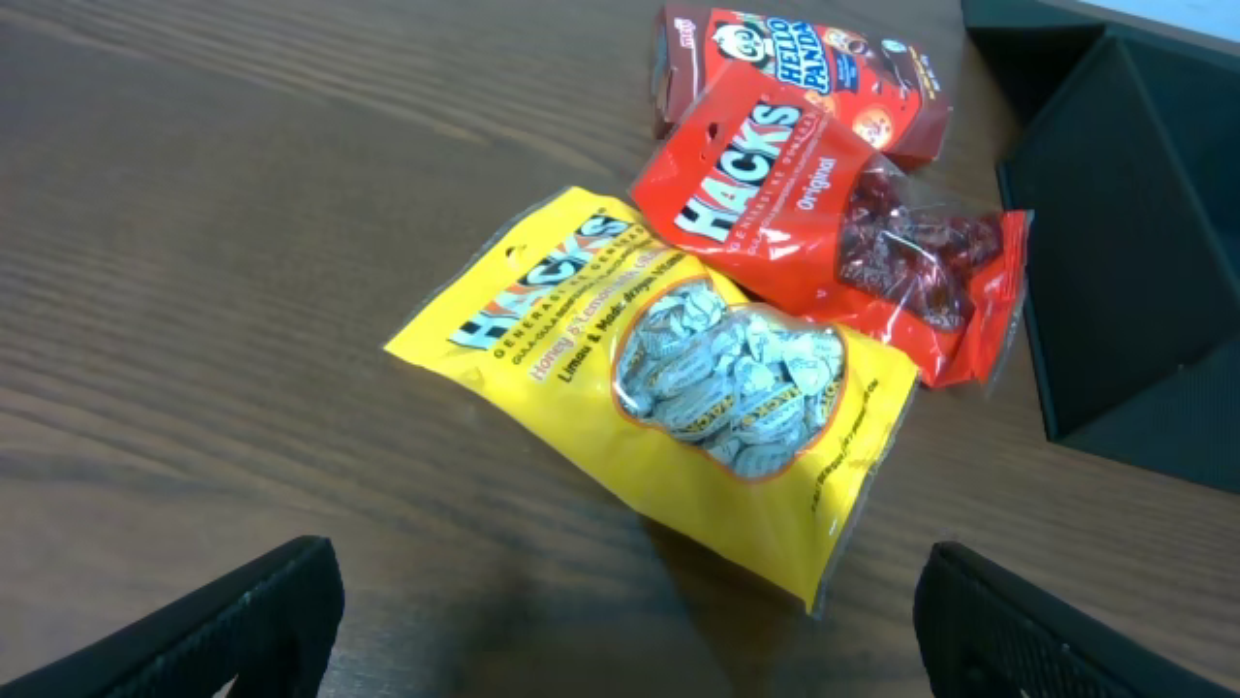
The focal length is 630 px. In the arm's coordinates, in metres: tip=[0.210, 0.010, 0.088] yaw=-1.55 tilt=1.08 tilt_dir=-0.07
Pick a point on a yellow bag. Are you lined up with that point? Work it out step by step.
Yellow bag: pixel (721, 408)
Spot straight below the gripper: (561, 673)
Error right in the picture ≈ 0.040 m
Error up in the picture ≈ 0.067 m
Picture right, in the arm's axes = (cos(yaw), sin(yaw)) = (cos(-1.55), sin(-1.55)) = (0.021, -1.000)
Picture up, in the arm's axes = (-sin(yaw), cos(yaw)) = (1.000, 0.021)
Move = error right × picture right + error up × picture up = 0.040 × (0.021, -1.000) + 0.067 × (1.000, 0.021) = (0.068, -0.039) m
Target = tip + move = (0.210, 0.010) + (0.068, -0.039) = (0.278, -0.029) m
Distance to move = √(0.068² + (-0.039)²) = 0.078 m
Lined up (within 0.02 m)? 0.078 ≥ 0.02, so no
